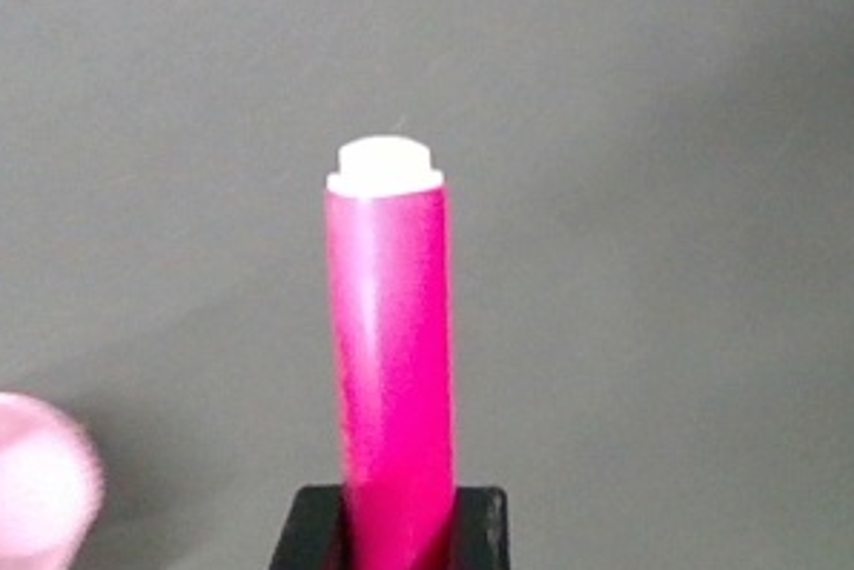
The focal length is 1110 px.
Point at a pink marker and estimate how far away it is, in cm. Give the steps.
Pixel: (385, 204)
Endpoints: (349, 498), (452, 495)
Size in the image = √((452 - 349)² + (498 - 495)²) = 103 px
Physical size ≈ 1.3 cm
Depth = focal length × physical size / size in the image = 1110 × 1.3 / 103 = 14.0 cm
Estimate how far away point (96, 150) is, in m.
0.425
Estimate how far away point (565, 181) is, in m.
0.428
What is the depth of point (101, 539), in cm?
49.0
